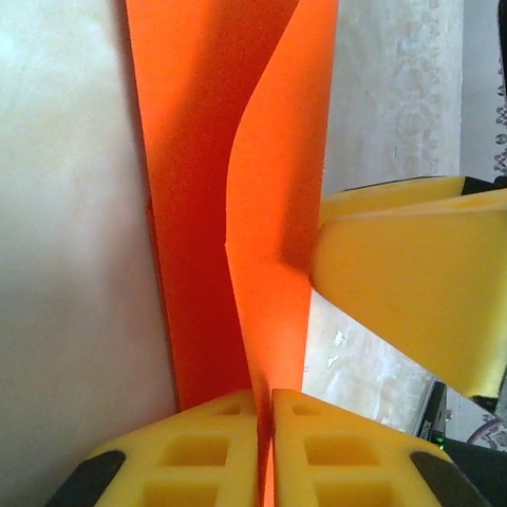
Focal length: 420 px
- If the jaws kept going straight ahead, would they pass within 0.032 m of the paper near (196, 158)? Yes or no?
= No
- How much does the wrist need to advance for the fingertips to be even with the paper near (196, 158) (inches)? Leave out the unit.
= 0.5
